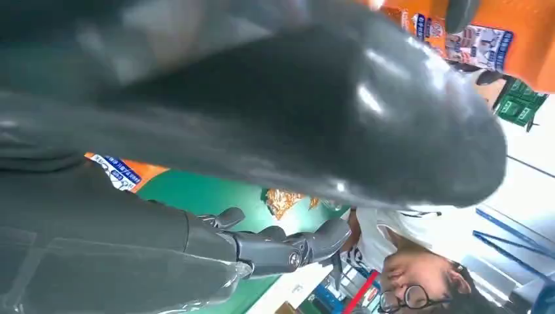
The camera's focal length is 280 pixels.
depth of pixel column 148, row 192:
32.7 centimetres
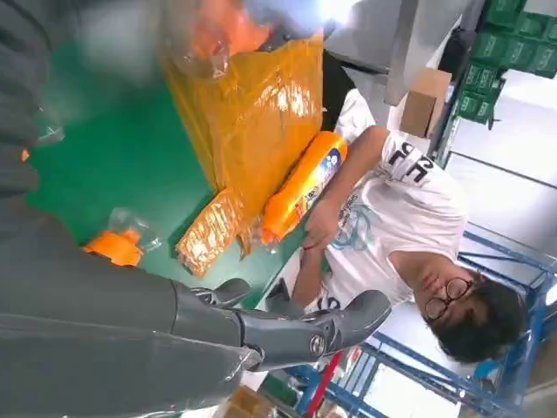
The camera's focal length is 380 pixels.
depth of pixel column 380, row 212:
106.7 centimetres
